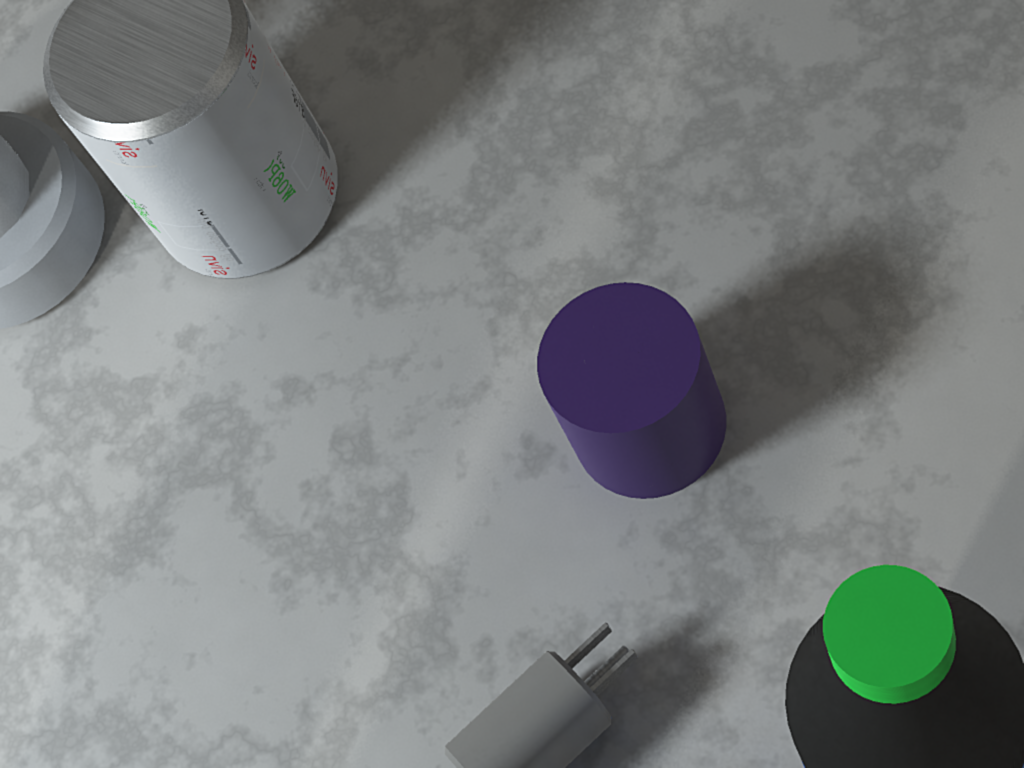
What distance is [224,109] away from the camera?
0.739 metres

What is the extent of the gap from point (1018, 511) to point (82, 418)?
0.342 metres

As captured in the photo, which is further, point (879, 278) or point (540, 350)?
point (879, 278)

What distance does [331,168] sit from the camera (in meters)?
0.823

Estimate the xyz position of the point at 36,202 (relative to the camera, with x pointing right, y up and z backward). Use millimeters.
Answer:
(-178, 68, -821)

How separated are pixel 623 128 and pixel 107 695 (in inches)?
10.93

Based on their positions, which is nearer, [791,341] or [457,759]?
[457,759]

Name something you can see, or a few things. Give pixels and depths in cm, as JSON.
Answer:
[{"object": "bottle", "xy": [905, 679], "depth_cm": 50.6}, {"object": "plug", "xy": [542, 713], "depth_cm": 68.9}]

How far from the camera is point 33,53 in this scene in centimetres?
89.6

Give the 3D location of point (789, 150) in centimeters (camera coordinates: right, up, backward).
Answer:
(10.0, 8.4, -79.5)

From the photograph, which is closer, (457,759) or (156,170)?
(457,759)

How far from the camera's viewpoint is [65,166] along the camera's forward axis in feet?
2.711

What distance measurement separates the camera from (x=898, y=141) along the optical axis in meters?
0.786

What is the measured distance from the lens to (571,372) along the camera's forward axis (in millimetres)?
713

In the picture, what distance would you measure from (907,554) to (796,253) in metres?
0.120

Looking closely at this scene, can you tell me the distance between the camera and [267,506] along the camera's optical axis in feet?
2.574

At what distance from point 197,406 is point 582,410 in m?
0.172

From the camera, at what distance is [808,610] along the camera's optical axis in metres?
0.722
